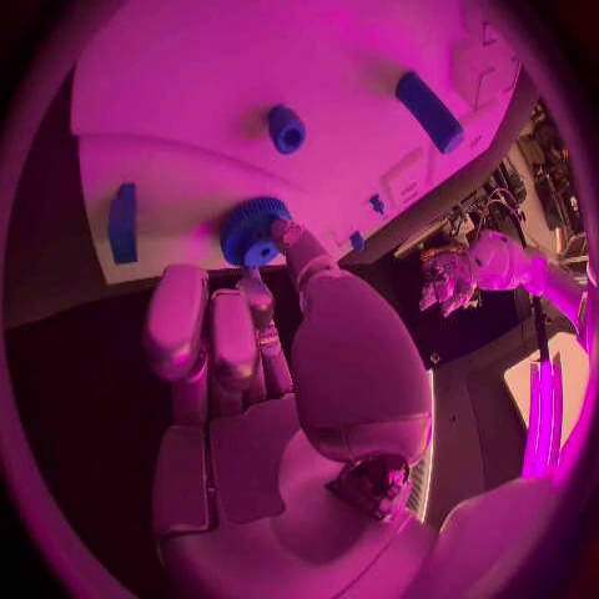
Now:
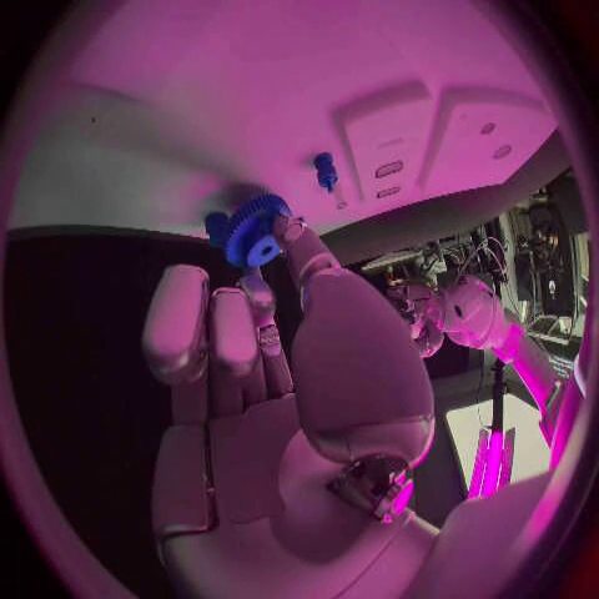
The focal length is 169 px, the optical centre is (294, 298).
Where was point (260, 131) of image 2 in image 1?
[349, 197]
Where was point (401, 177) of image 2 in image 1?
[416, 187]
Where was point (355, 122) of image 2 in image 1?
[391, 179]
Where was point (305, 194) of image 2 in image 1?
[362, 217]
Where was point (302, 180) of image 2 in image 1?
[362, 211]
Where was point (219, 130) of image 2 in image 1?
[332, 201]
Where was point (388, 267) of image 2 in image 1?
[419, 244]
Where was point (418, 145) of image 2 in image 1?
[423, 170]
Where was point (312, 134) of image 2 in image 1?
[371, 189]
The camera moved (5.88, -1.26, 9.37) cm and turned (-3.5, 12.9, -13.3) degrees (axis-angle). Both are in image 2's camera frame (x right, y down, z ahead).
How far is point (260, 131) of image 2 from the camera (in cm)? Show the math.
Same point in image 1: (349, 197)
Lens distortion: too large to triangulate
Depth by eye: about 7.2 cm
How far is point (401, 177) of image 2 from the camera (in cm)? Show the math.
Same point in image 1: (416, 187)
Lens distortion: too large to triangulate
Depth by eye: about 11.9 cm
